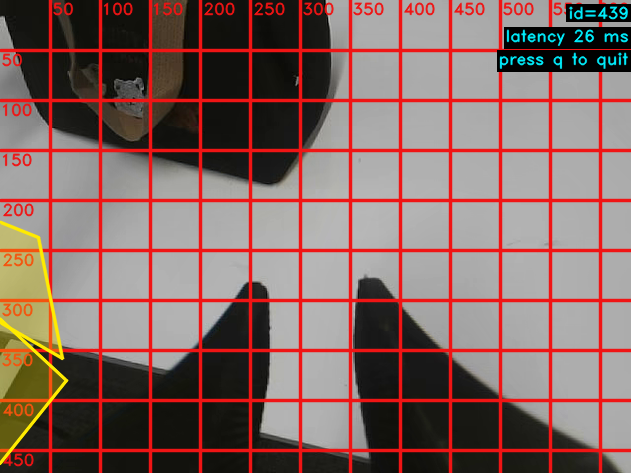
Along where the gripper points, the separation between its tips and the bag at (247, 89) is 261 mm.
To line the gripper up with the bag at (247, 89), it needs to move 42 mm to the left.
